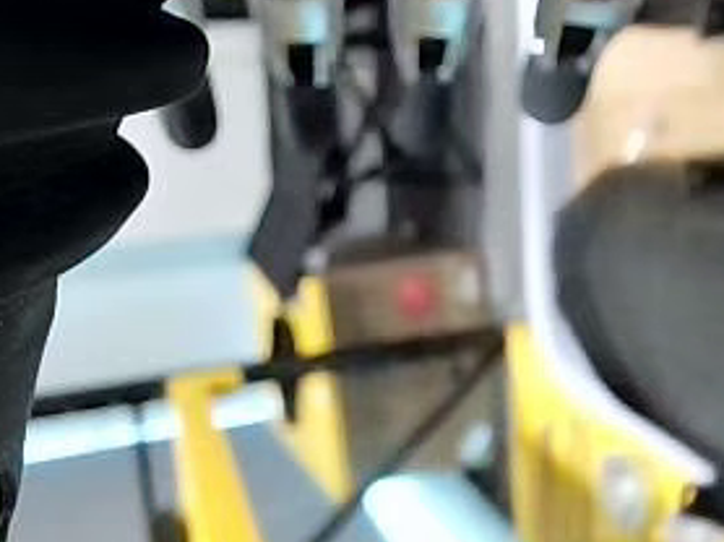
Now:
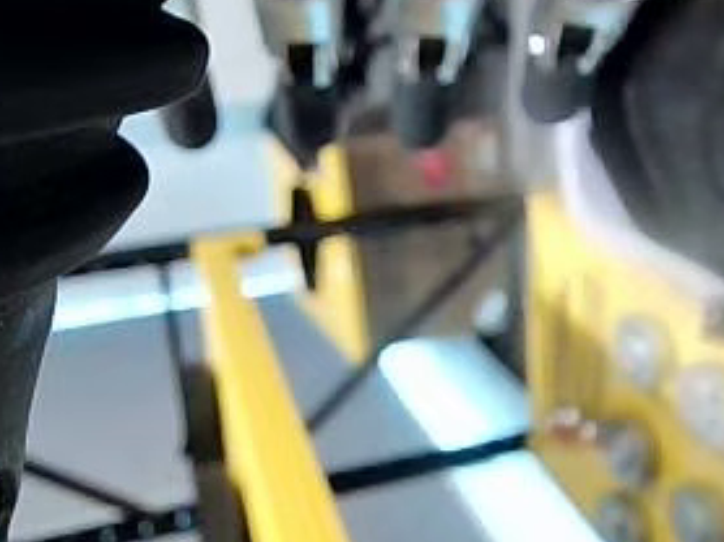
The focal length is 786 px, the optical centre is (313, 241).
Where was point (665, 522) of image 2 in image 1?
out of view
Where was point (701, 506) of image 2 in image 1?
out of view
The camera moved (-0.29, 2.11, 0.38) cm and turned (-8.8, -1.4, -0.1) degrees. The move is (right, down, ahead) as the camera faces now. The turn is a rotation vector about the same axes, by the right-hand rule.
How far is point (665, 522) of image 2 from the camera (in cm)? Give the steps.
Same point in image 1: out of view, so can't triangulate
Depth by eye: about 86.2 cm
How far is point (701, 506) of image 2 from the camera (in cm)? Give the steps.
Same point in image 1: out of view, so can't triangulate
Depth by eye: about 79.4 cm
